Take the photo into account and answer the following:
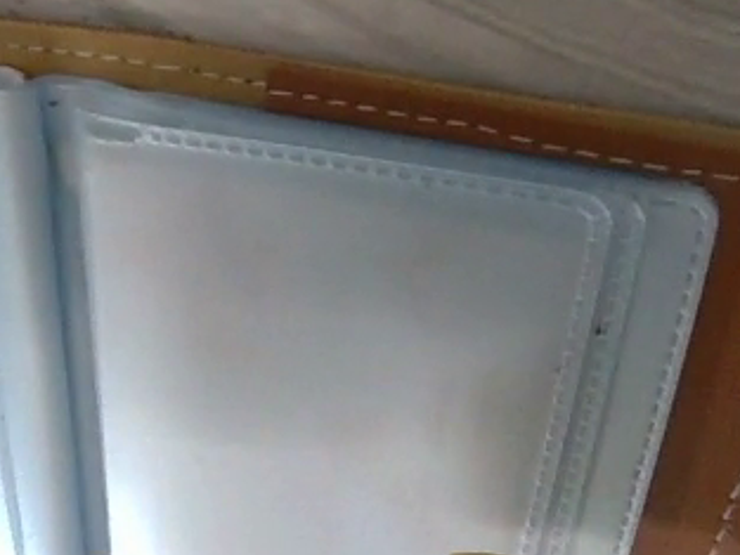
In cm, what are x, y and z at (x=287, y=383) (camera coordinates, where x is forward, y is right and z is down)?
(10.8, -1.0, 1.2)

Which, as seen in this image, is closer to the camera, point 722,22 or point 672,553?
point 722,22

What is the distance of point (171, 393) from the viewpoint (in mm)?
113

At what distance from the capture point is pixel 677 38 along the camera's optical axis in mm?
86

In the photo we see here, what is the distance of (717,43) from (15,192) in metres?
0.076

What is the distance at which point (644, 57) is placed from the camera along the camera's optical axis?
87 mm

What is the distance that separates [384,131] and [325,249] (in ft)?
0.047

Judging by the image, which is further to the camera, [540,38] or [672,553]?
[672,553]

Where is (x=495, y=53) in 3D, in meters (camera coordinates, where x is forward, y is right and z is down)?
(0.091, 0.012, -0.022)

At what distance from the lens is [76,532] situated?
13.1cm

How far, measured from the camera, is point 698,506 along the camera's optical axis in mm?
106

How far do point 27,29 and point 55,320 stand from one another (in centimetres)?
3.6

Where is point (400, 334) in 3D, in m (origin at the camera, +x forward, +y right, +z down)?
(0.101, 0.003, 0.006)

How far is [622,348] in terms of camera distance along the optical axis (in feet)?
0.319

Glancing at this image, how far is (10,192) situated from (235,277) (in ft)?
0.094

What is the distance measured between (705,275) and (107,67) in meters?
0.066

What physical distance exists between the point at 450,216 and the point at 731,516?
1.85 inches

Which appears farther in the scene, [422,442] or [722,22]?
[422,442]

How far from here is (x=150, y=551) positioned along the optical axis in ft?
0.418

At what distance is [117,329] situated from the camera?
11.1cm

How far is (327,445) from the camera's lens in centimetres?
11.1
